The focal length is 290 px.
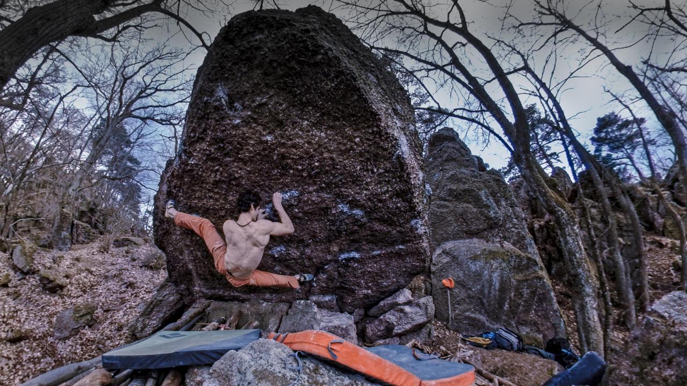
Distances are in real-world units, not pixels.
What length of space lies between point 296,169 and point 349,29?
2465 millimetres

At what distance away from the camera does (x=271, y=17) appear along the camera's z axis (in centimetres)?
361

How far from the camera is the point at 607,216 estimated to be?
556 centimetres

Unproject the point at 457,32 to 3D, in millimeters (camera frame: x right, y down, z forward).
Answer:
(2196, -3096, 5551)

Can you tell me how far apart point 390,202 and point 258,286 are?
7.09 feet

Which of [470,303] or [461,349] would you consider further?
[470,303]

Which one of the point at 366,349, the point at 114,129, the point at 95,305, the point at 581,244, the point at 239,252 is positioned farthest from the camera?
the point at 114,129

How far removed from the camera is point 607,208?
5.52m

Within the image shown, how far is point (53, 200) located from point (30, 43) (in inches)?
349

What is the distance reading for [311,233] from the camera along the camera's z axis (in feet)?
13.0

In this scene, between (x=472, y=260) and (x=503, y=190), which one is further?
(x=503, y=190)

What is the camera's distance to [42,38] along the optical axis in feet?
10.8

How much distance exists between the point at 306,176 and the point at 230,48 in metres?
1.87

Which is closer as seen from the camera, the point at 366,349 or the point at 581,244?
the point at 366,349

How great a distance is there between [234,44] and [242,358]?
11.6 feet

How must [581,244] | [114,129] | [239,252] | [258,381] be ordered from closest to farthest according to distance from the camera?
[258,381], [239,252], [581,244], [114,129]

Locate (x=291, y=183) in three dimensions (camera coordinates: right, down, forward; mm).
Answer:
(-673, -121, 3705)

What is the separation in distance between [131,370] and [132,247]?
32.1 feet

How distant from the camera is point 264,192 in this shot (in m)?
3.72

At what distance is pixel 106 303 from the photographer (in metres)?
5.92

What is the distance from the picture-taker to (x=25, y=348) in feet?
14.8

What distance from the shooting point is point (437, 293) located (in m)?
5.89

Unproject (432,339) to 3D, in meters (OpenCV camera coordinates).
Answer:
(1.51, 2.49, 4.91)
